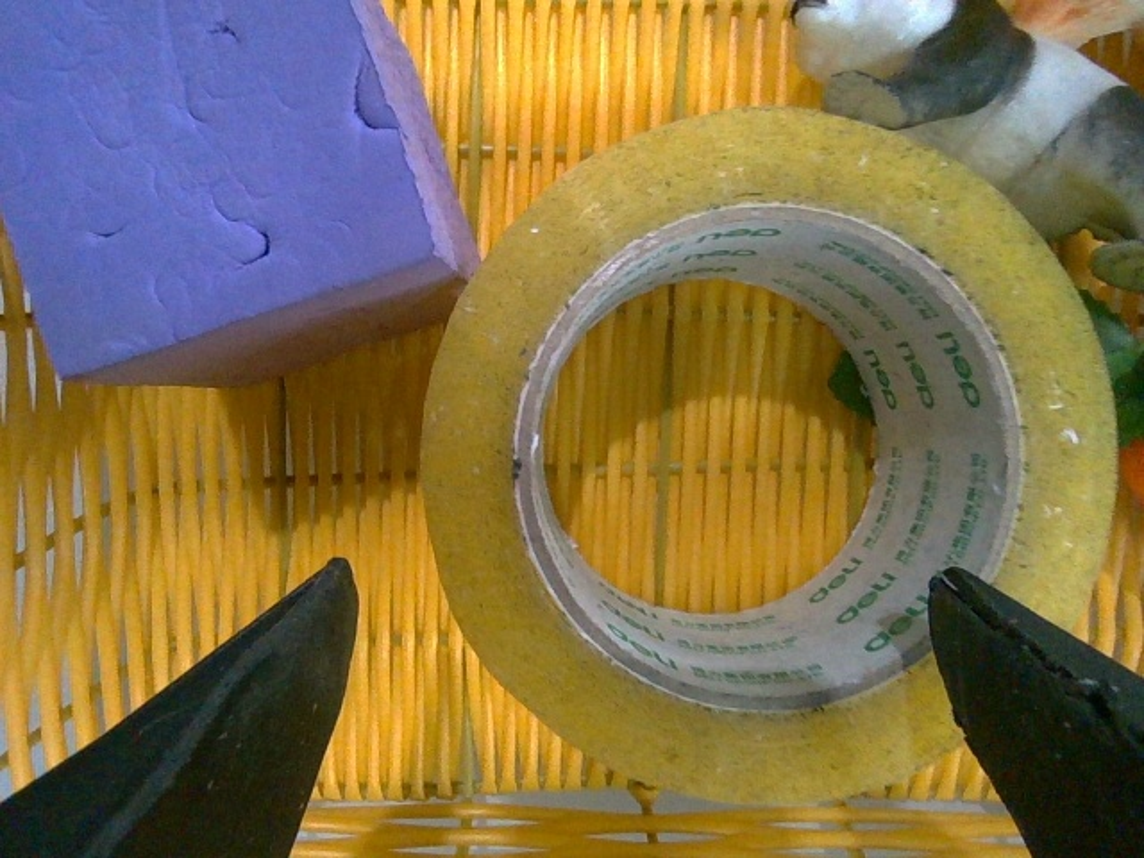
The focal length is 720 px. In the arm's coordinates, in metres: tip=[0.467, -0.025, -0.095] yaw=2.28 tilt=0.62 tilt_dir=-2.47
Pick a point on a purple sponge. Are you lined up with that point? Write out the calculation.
Purple sponge: at (199, 163)
Going straight down, the gripper lands at: (599, 557)
Offset right in the image ~ -0.063 m
Offset up in the image ~ 0.058 m
Image right, in the arm's axes = (cos(yaw), sin(yaw)) = (cos(2.28), sin(2.28)) = (-0.651, 0.759)
Image up, in the arm's axes = (-sin(yaw), cos(yaw)) = (-0.759, -0.651)
Move = offset right * image right + offset up * image up = -0.063 * (-0.651, 0.759) + 0.058 * (-0.759, -0.651) = (-0.003, -0.086) m
New position = tip + move = (0.467, -0.025) + (-0.003, -0.086) = (0.464, -0.111) m
Length of the move = sqrt((-0.003)**2 + (-0.086)**2) = 0.086 m
Lined up (within 0.02 m)? 0.086 >= 0.02, so no
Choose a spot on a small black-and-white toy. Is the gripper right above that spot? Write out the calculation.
Small black-and-white toy: at (966, 74)
Going straight down, the gripper lands at: (599, 557)
Offset right in the image ~ 0.061 m
Offset up in the image ~ 0.089 m
Image right, in the arm's axes = (cos(yaw), sin(yaw)) = (cos(2.28), sin(2.28)) = (-0.651, 0.759)
Image up, in the arm's axes = (-sin(yaw), cos(yaw)) = (-0.759, -0.651)
Move = offset right * image right + offset up * image up = 0.061 * (-0.651, 0.759) + 0.089 * (-0.759, -0.651) = (-0.107, -0.012) m
New position = tip + move = (0.467, -0.025) + (-0.107, -0.012) = (0.360, -0.037) m
Length of the move = sqrt((-0.107)**2 + (-0.012)**2) = 0.108 m
Lined up (within 0.02 m)? 0.108 >= 0.02, so no
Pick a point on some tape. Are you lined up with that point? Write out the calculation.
Tape: at (467, 465)
Going straight down, the gripper lands at: (599, 557)
Offset right in the image ~ -0.025 m
Offset up in the image ~ 0.017 m
Image right, in the arm's axes = (cos(yaw), sin(yaw)) = (cos(2.28), sin(2.28)) = (-0.651, 0.759)
Image up, in the arm's axes = (-sin(yaw), cos(yaw)) = (-0.759, -0.651)
Move = offset right * image right + offset up * image up = -0.025 * (-0.651, 0.759) + 0.017 * (-0.759, -0.651) = (0.003, -0.030) m
New position = tip + move = (0.467, -0.025) + (0.003, -0.030) = (0.470, -0.055) m
Length of the move = sqrt(0.003**2 + (-0.030)**2) = 0.030 m
Lined up (within 0.02 m)? 0.030 >= 0.02, so no
